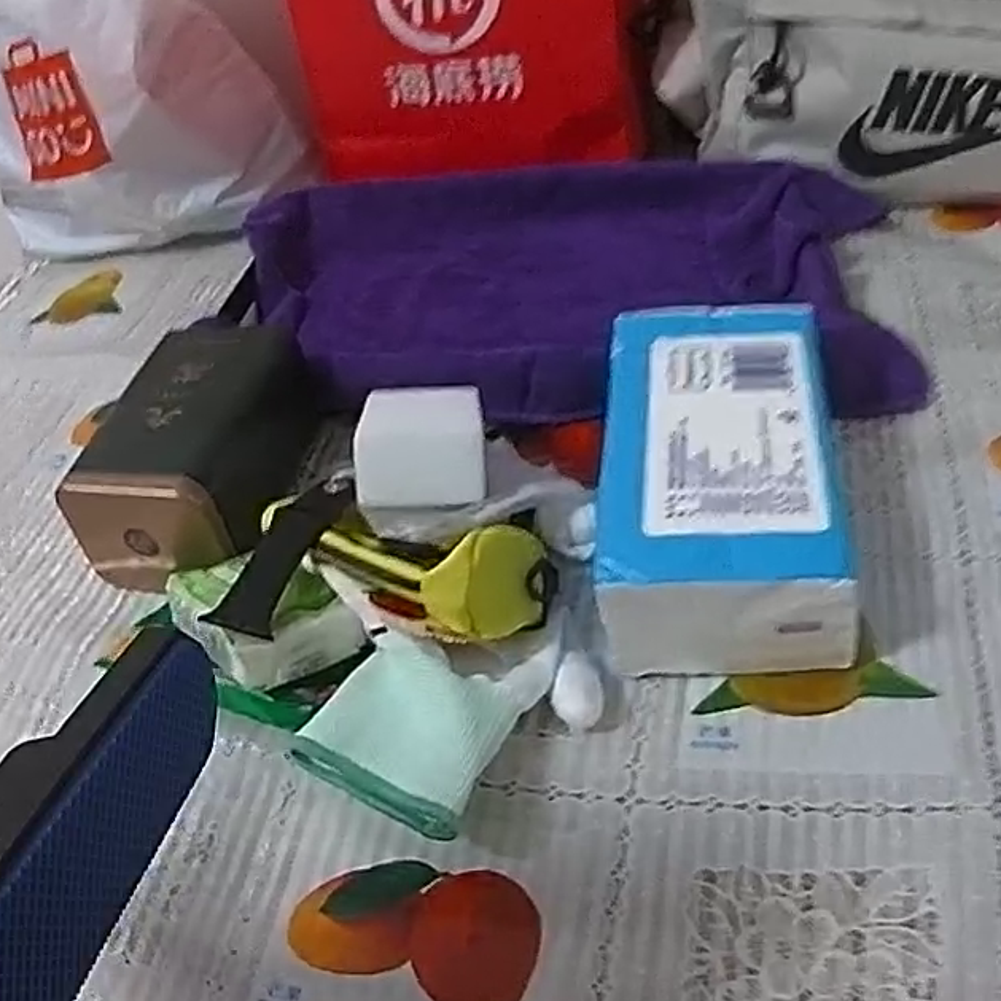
**Question:** Which sits in front relative to the camera, the mint-green cloth located at <405, 736> or the white block located at <422, 441>?
A: the white block
B: the mint-green cloth
**Answer:** B: the mint-green cloth

**Question:** is the blue tissue pack located at <723, 527> thinner than 37 mm across
A: Yes
B: No
**Answer:** B: No

